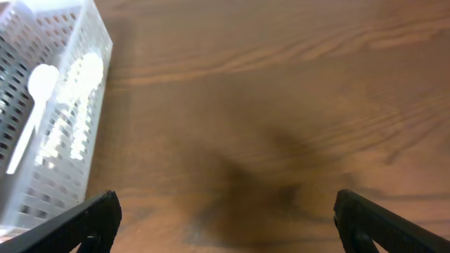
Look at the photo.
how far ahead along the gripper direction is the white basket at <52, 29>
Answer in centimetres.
32.0 cm
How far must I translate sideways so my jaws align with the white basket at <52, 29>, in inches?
10.9 in left
